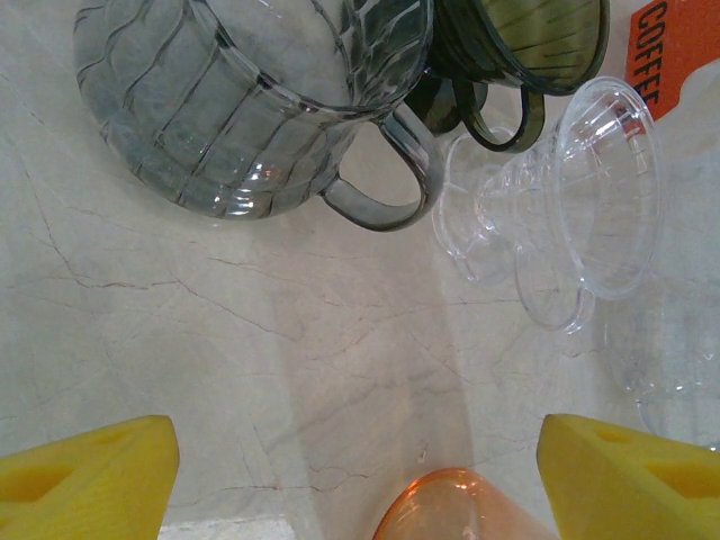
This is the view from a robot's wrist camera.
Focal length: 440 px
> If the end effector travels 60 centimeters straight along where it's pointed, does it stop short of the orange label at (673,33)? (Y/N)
N.
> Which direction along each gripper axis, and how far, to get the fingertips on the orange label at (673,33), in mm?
254 to the right, 90 up and 327 forward
